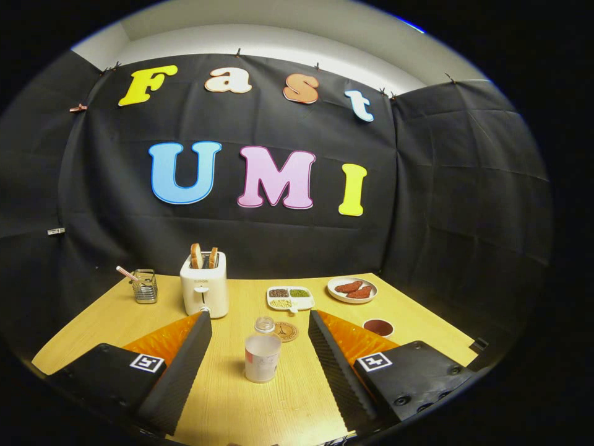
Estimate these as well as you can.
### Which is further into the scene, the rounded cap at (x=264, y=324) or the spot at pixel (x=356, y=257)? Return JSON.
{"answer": "spot at pixel (x=356, y=257)"}

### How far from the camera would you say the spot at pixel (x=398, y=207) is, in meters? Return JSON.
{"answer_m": 1.162}

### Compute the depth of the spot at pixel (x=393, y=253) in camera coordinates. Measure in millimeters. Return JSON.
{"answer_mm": 1165}

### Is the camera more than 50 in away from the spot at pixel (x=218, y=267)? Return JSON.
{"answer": false}

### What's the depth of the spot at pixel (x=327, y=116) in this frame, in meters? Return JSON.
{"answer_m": 0.928}

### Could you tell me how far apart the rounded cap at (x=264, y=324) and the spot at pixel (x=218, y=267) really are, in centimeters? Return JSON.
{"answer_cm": 29.3}

